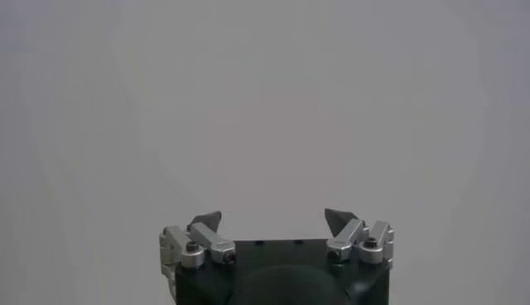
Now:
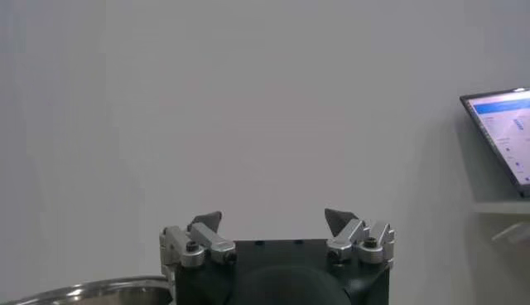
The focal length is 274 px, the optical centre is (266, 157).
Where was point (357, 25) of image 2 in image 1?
[481, 32]
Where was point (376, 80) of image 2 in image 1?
[504, 107]
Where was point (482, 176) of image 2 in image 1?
out of view
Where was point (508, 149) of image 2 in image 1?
out of view
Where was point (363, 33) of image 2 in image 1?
[491, 43]
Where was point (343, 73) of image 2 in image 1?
[453, 96]
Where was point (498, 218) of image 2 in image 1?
out of view
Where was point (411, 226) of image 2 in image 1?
out of view
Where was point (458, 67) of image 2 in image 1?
out of view
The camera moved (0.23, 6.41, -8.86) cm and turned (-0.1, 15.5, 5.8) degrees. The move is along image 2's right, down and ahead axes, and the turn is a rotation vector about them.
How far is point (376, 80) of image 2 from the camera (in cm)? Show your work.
In image 1: (504, 107)
Lens distortion: small
Without the rotation = (504, 107) rotated by (0.1, -15.5, -5.8) degrees = (392, 98)
Parallax in y = 98 - 80 = 18 px
Pixels from centre = 98 - 157 = -59 px
Depth = (focal length · move down - pixels from centre · move ahead) / parallax = (274 · 6.41 - (-59) · (-8.86)) / 18 = (1756.34 - 522.74) / 18 = 1233.6 / 18 = 68.5 cm
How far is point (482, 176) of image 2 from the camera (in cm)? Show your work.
In image 1: out of view, so can't triangulate
Depth ≈ 66.2 cm
